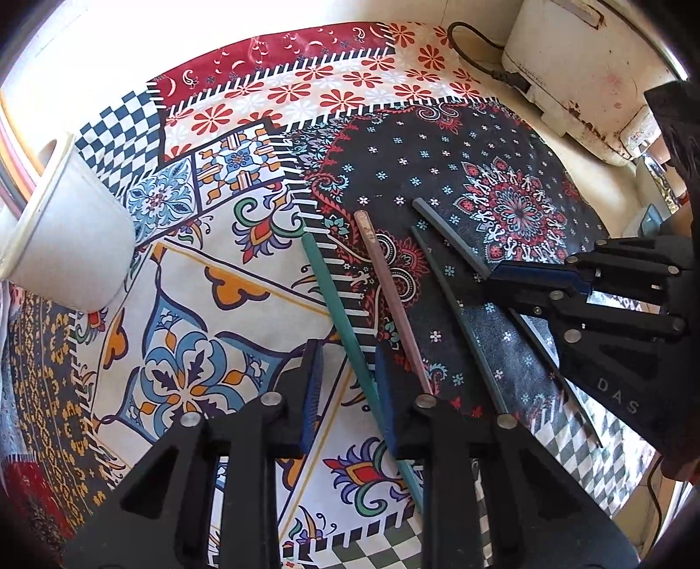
Identify whichever of pixel (502,340) and pixel (459,426) lies farther from the camera. Tell me briefly. -> Pixel (502,340) is further.
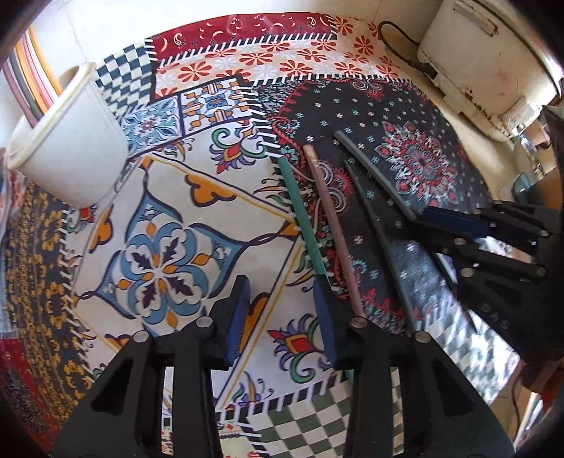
Identify whichever of pixel (314,175) and pixel (149,78) lies farther from the camera. Tell me briefly. -> Pixel (149,78) is further.
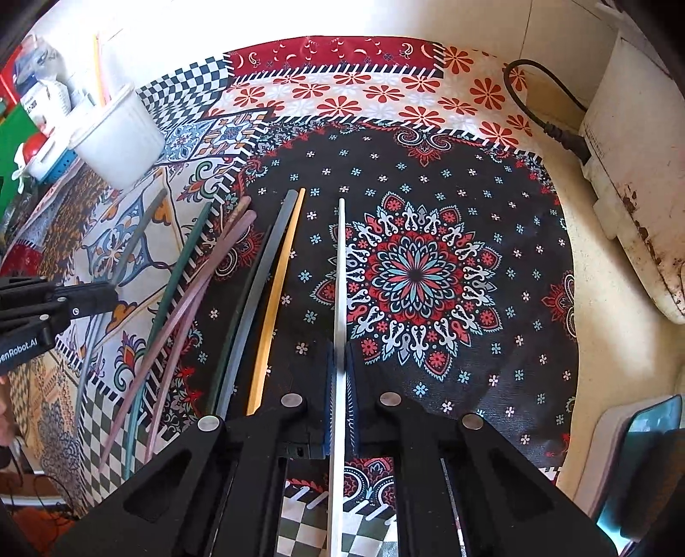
Identify whichever of pixel (442,263) and pixel (472,380) lies farther from the camera. Tell me briefly. -> Pixel (442,263) is further.
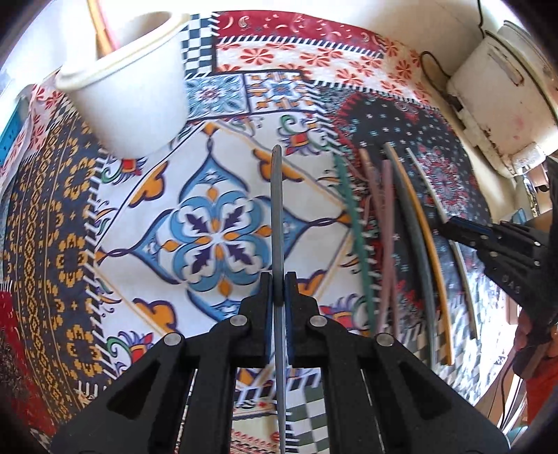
Identify whichever of the white cup at (132,91) and pixel (345,230) lies farther from the camera. Tell me briefly. -> Pixel (345,230) is further.
